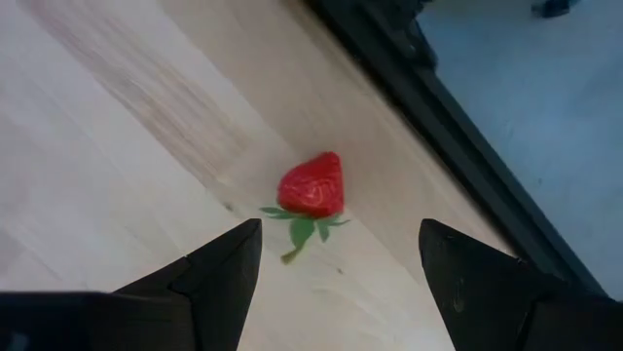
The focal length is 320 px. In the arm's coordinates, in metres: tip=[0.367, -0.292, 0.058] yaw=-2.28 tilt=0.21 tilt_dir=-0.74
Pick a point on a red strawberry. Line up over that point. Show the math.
Red strawberry: at (313, 185)
Spot straight below the gripper: (337, 211)
Offset right in the image ≈ -0.010 m
Offset up in the image ≈ 0.013 m
Image right, in the arm's axes = (cos(yaw), sin(yaw)) = (cos(-2.28), sin(-2.28)) = (-0.651, -0.759)
Image up, in the arm's axes = (-sin(yaw), cos(yaw)) = (0.759, -0.651)
Move = offset right * image right + offset up * image up = -0.010 * (-0.651, -0.759) + 0.013 * (0.759, -0.651) = (0.016, -0.001) m
New position = tip + move = (0.367, -0.292) + (0.016, -0.001) = (0.383, -0.293) m
Distance to move = sqrt(0.016^2 + (-0.001)^2) = 0.016 m
Lined up before the move (within 0.02 m)? 0.016 < 0.02, so yes
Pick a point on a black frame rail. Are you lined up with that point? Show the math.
Black frame rail: at (458, 127)
Spot straight below the gripper: (337, 211)
Offset right in the image ≈ 0.059 m
Offset up in the image ≈ 0.037 m
Image right, in the arm's axes = (cos(yaw), sin(yaw)) = (cos(-2.28), sin(-2.28)) = (-0.651, -0.759)
Image up, in the arm's axes = (-sin(yaw), cos(yaw)) = (0.759, -0.651)
Move = offset right * image right + offset up * image up = 0.059 * (-0.651, -0.759) + 0.037 * (0.759, -0.651) = (-0.010, -0.069) m
New position = tip + move = (0.367, -0.292) + (-0.010, -0.069) = (0.357, -0.361) m
Distance to move = sqrt((-0.010)^2 + (-0.069)^2) = 0.070 m
Lined up (within 0.02 m)? 0.070 >= 0.02, so no
